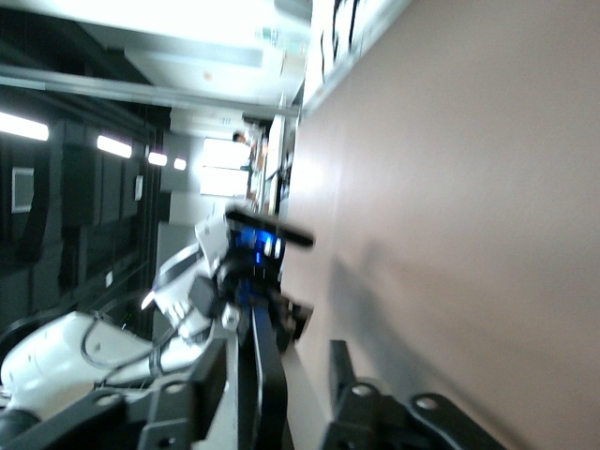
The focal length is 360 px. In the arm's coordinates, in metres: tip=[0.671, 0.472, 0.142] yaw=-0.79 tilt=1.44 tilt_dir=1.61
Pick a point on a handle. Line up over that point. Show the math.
Handle: pixel (262, 361)
Spot straight below the gripper: (555, 366)
Offset right in the image ≈ -0.013 m
Offset up in the image ≈ 0.002 m
Image right, in the arm's axes = (cos(yaw), sin(yaw)) = (cos(-0.79), sin(-0.79)) = (0.704, -0.710)
Image up, in the arm's axes = (-sin(yaw), cos(yaw)) = (0.710, 0.704)
Move = offset right * image right + offset up * image up = -0.013 * (0.704, -0.710) + 0.002 * (0.710, 0.704) = (-0.008, 0.011) m
Target = tip + move = (0.671, 0.472) + (-0.008, 0.011) = (0.663, 0.483) m
Length of the move = sqrt((-0.008)^2 + 0.011^2) = 0.014 m
Lined up to begin with (within 0.02 m)? 0.014 < 0.02, so yes
